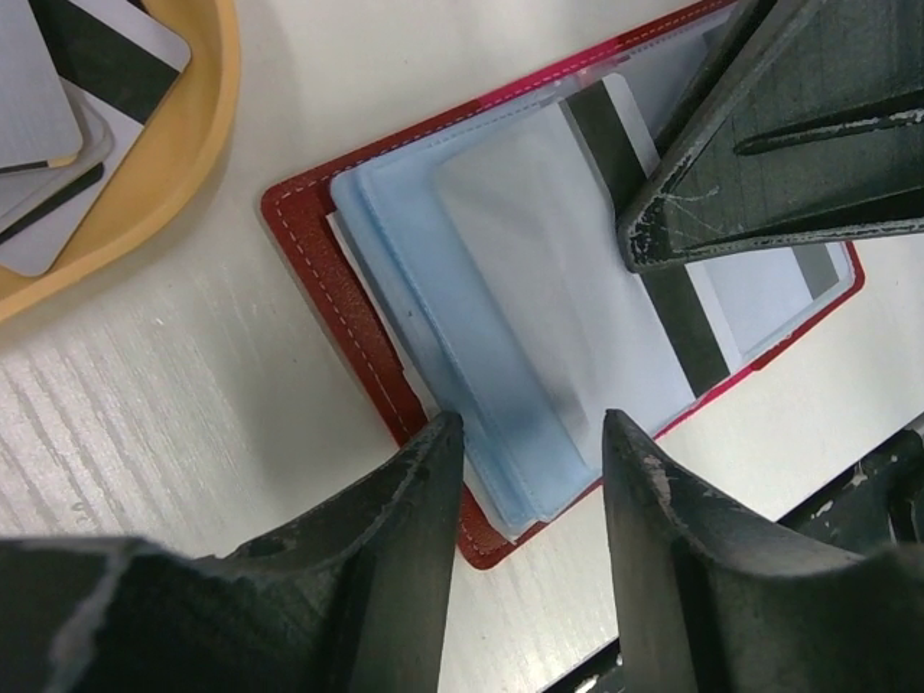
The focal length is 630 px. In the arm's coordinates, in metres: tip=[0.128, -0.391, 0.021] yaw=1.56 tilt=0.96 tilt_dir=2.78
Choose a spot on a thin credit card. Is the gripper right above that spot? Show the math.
Thin credit card: pixel (117, 54)
Where the gripper would land: (527, 425)
Offset right in the picture ≈ -0.083 m
Offset up in the picture ≈ 0.074 m
Picture right, in the arm's axes = (cos(yaw), sin(yaw)) = (cos(1.56), sin(1.56)) = (0.011, 1.000)
Picture up, in the arm's axes = (-sin(yaw), cos(yaw)) = (-1.000, 0.011)
Move = offset right * picture right + offset up * picture up = -0.083 * (0.011, 1.000) + 0.074 * (-1.000, 0.011) = (-0.075, -0.082) m
Goal = tip + move = (0.128, -0.391) + (-0.075, -0.082) = (0.053, -0.473) m
Distance to move = sqrt((-0.075)^2 + (-0.082)^2) = 0.111 m
Lined up (within 0.02 m)? 0.111 >= 0.02, so no
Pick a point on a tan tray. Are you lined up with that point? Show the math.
Tan tray: pixel (156, 181)
Where the gripper would land: (527, 425)
Offset right in the picture ≈ -0.077 m
Offset up in the picture ≈ 0.052 m
Picture right, in the arm's axes = (cos(yaw), sin(yaw)) = (cos(1.56), sin(1.56)) = (0.011, 1.000)
Picture up, in the arm's axes = (-sin(yaw), cos(yaw)) = (-1.000, 0.011)
Move = offset right * picture right + offset up * picture up = -0.077 * (0.011, 1.000) + 0.052 * (-1.000, 0.011) = (-0.053, -0.076) m
Goal = tip + move = (0.128, -0.391) + (-0.053, -0.076) = (0.075, -0.467) m
Distance to move = sqrt((-0.053)^2 + (-0.076)^2) = 0.093 m
Lined up (within 0.02 m)? 0.093 >= 0.02, so no
